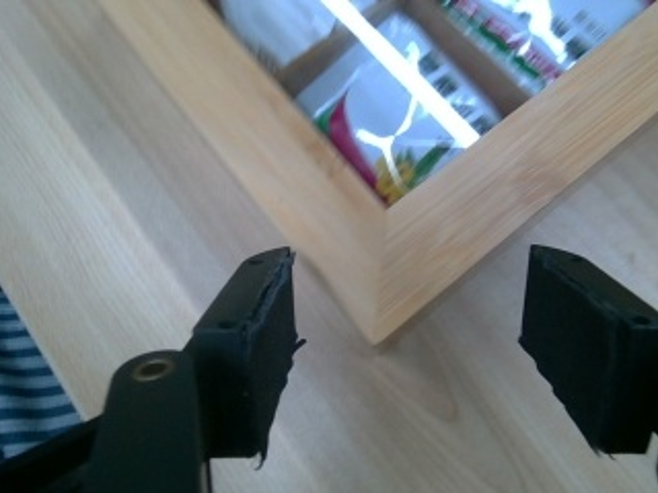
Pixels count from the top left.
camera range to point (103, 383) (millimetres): 195
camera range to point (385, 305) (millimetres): 102
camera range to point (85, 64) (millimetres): 238
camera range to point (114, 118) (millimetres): 228
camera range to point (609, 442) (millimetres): 70
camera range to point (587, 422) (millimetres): 74
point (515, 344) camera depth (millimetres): 177
